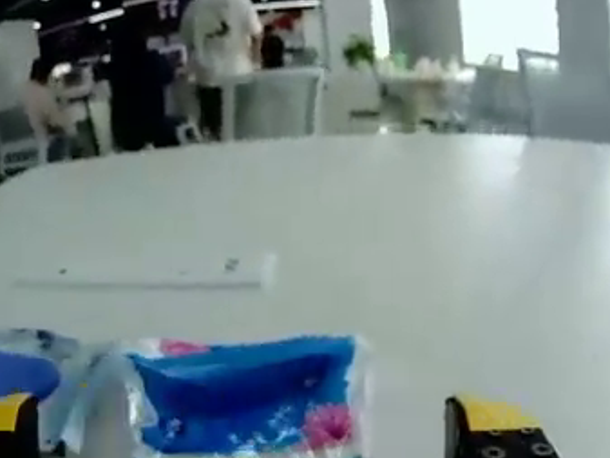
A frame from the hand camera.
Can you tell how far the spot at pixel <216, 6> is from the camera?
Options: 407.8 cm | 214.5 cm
214.5 cm
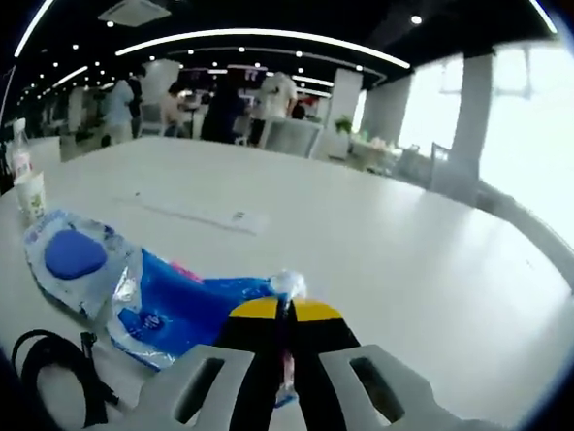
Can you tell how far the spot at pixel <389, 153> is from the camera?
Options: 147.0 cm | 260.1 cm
260.1 cm
